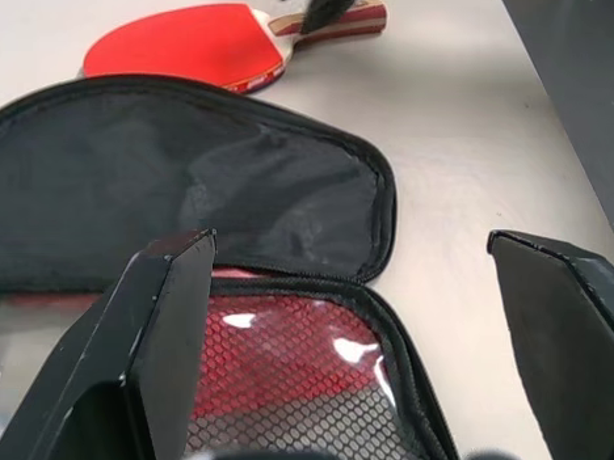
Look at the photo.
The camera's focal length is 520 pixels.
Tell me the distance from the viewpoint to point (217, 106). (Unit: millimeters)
323 mm.

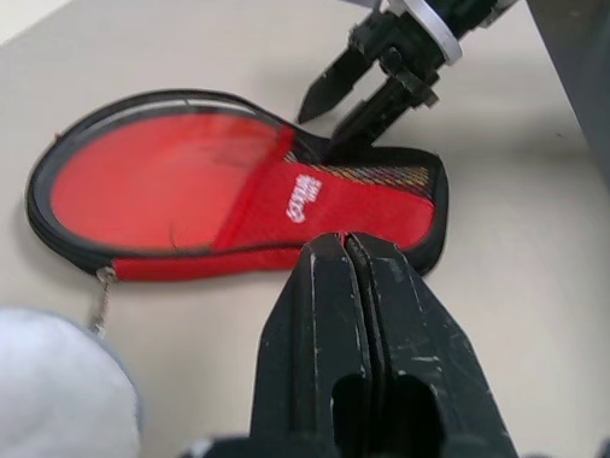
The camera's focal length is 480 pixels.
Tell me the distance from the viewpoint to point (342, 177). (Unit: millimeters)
312 mm.

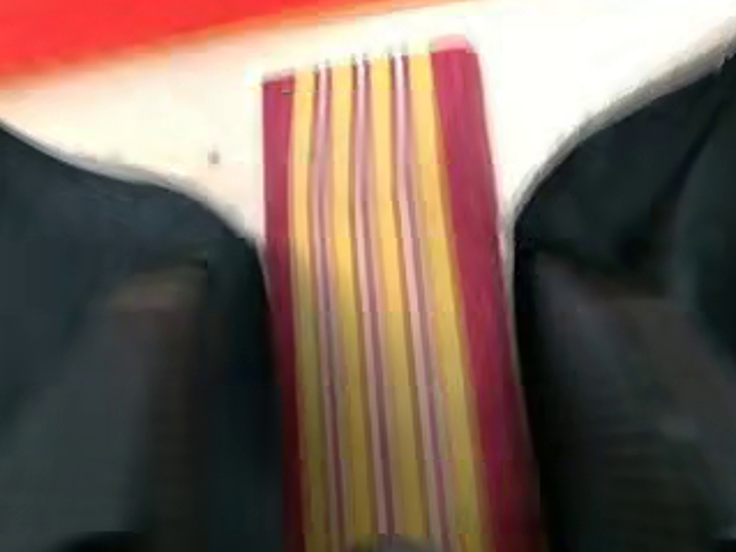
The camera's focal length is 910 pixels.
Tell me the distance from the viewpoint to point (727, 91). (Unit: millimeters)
106 mm.

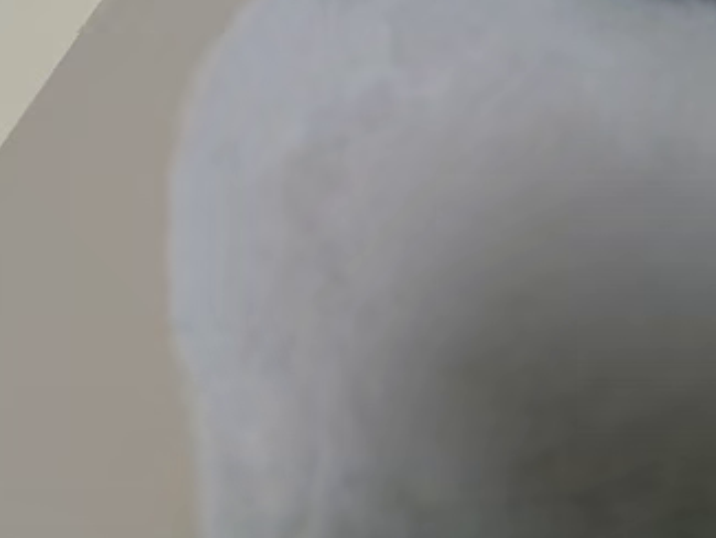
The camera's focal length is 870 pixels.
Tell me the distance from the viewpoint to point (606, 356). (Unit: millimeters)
70 mm.

